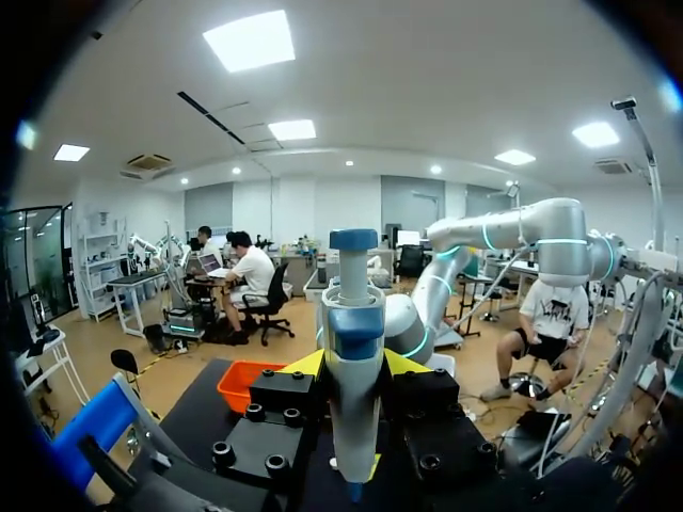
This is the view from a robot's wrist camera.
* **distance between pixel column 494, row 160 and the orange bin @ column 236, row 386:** 15.8 feet.
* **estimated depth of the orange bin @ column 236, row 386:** 1.7 feet.
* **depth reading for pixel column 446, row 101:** 5.9 feet.
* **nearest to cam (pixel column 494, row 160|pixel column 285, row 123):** Pixel column 285, row 123.
